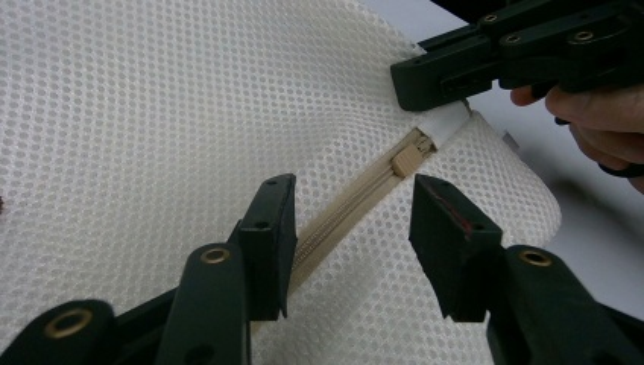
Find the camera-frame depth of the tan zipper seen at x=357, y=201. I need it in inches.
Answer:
6.0 in
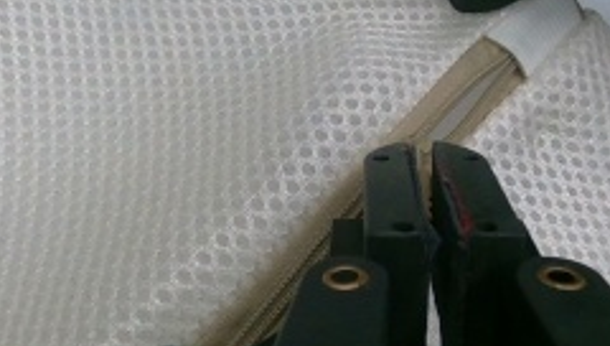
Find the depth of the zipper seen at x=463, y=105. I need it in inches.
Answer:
4.5 in
